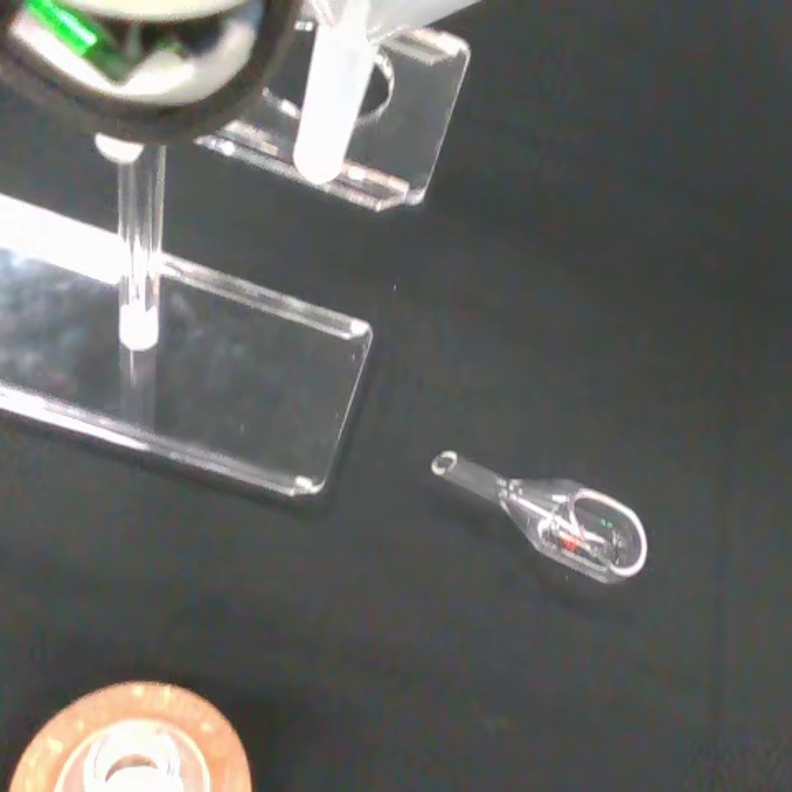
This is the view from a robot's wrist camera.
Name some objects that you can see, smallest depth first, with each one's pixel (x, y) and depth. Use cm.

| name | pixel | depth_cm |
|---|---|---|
| orange round object | [170, 731] | 34.0 |
| clear glass tube | [142, 177] | 36.9 |
| clear glass scoop | [578, 527] | 46.8 |

